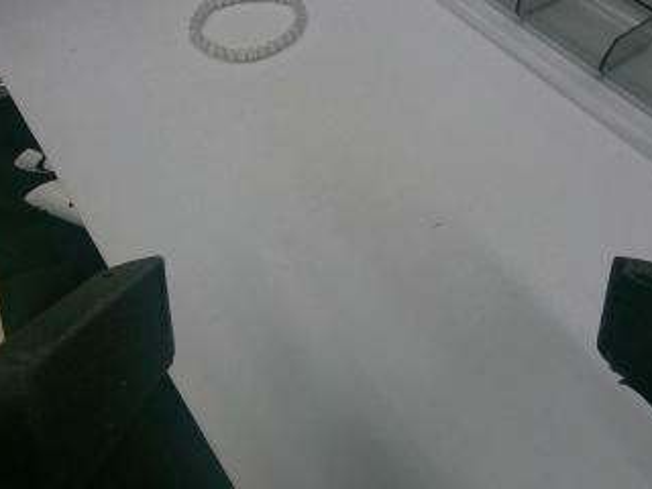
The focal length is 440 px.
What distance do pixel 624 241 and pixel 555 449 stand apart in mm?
94

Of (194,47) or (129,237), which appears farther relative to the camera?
(194,47)

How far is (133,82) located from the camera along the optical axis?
24.0cm

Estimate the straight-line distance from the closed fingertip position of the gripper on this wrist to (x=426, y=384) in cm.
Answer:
6.8

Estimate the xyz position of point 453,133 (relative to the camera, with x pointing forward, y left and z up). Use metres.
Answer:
(0.215, -0.063, 0.055)

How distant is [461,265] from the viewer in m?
0.180

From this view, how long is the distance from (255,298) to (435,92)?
0.142 meters

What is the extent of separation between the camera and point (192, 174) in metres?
0.209

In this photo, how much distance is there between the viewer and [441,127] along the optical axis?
8.55 inches

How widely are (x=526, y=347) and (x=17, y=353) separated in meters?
0.158

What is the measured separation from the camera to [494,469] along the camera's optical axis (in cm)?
14.4

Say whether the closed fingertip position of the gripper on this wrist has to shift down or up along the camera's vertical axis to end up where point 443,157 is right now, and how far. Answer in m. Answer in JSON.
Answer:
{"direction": "up", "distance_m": 0.047}

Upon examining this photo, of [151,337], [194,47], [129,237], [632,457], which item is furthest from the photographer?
[194,47]

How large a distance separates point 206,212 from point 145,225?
27 millimetres

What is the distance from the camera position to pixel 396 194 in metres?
0.198

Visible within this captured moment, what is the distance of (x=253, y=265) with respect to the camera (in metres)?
0.184

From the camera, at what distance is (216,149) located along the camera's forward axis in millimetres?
215

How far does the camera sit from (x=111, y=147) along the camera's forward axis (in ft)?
0.715

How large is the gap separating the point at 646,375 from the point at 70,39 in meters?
0.307

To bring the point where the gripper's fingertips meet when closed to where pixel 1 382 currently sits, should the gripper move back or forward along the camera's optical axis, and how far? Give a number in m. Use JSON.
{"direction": "back", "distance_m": 0.057}

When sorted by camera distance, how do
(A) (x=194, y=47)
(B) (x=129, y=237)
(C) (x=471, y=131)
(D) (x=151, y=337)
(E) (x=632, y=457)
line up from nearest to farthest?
1. (D) (x=151, y=337)
2. (E) (x=632, y=457)
3. (B) (x=129, y=237)
4. (C) (x=471, y=131)
5. (A) (x=194, y=47)

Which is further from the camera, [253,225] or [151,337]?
[253,225]

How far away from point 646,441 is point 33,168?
1.022 feet

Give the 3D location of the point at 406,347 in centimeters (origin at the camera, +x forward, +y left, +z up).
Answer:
(16.5, -3.0, -3.9)

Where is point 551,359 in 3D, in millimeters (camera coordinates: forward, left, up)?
(160, -84, -43)

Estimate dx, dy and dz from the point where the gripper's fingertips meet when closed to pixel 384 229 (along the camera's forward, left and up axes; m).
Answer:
(0.078, -0.011, 0.013)

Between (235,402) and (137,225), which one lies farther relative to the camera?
(137,225)
